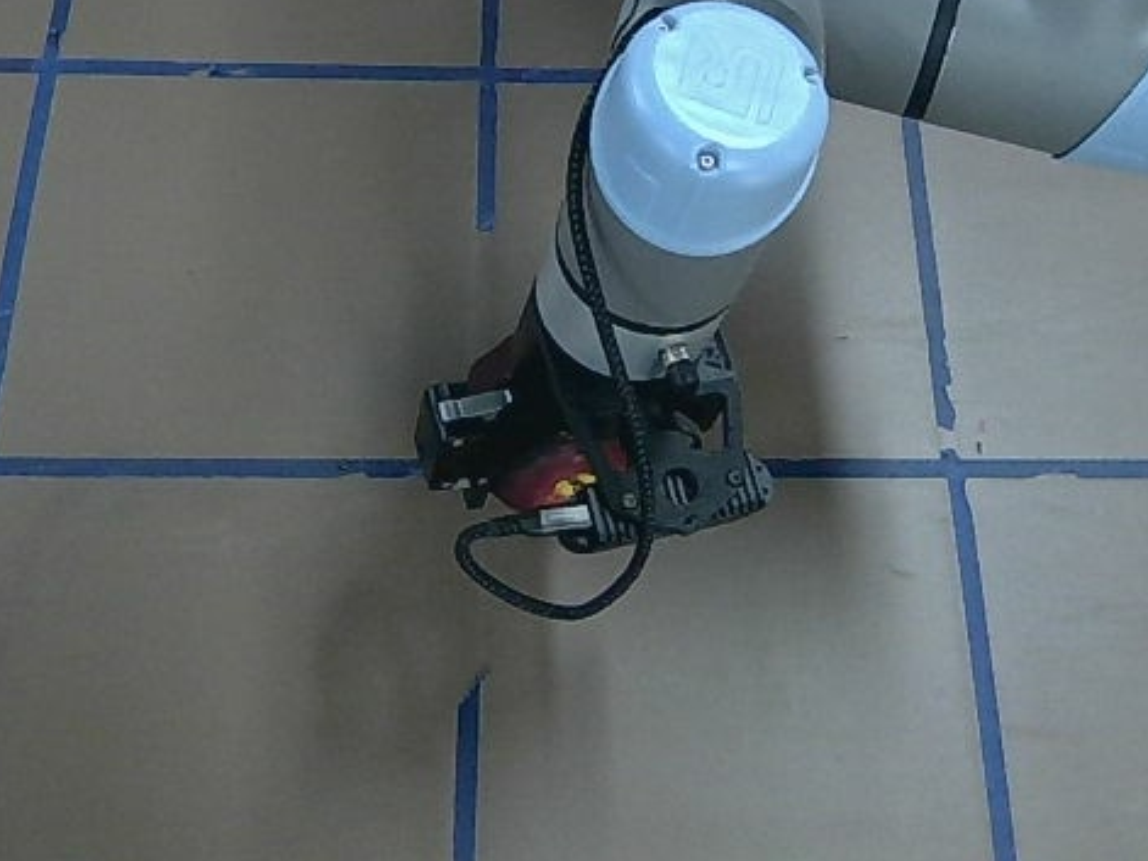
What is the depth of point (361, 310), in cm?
89.5
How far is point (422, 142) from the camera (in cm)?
94.9
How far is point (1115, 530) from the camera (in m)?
0.854
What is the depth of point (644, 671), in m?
0.804
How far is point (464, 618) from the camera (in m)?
0.815
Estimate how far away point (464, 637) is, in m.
0.809
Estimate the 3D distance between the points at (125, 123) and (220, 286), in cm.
11.8
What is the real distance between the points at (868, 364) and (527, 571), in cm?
21.1
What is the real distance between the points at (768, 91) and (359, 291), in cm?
39.1
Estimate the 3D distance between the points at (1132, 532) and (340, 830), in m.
0.411
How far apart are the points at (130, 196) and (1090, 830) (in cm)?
58.3
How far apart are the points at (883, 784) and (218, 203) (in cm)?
45.5
